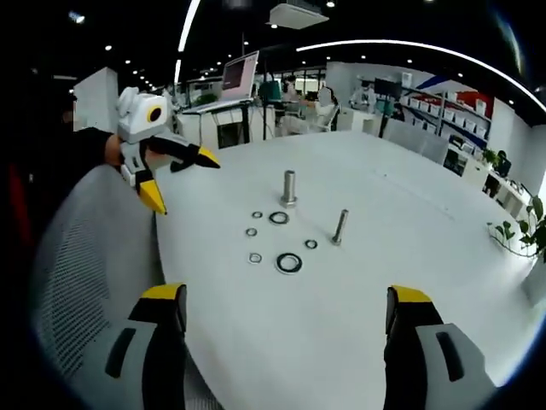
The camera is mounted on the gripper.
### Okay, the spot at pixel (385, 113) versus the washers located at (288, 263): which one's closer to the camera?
The washers located at (288, 263) is closer to the camera.

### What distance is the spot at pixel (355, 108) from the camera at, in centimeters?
The depth is 321.9 cm.

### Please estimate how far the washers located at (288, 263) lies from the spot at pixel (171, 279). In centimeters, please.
Around 16.4 cm.

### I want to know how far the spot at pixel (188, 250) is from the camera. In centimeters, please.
The spot at pixel (188, 250) sits about 24.6 cm away.

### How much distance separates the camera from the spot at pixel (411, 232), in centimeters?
Approximately 27.9 cm.

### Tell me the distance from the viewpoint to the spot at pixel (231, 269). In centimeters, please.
Estimated at 22.5 cm.

